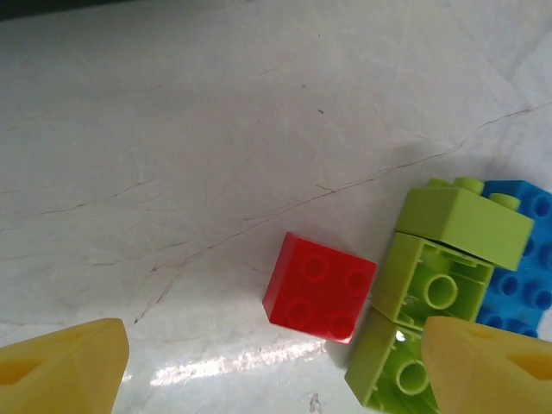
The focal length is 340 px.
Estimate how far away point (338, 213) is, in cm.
13.9
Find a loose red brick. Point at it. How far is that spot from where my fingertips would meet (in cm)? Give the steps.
Where the fingertips would meet: pixel (273, 336), depth: about 9.3 cm
Loose red brick: pixel (319, 287), depth: about 11.9 cm
Forward = object depth - fingertip depth = 11.9 - 9.3 = 2.6 cm
Right of the fingertips: about 1.6 cm
Down from the fingertips: about -0.7 cm
Straight-line distance = sqrt(forward^2 + right^2 + down^2) = sqrt(2.6^2 + 1.6^2 + (-0.7)^2) = 3.1 cm
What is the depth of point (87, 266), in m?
0.125
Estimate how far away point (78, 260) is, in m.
0.125
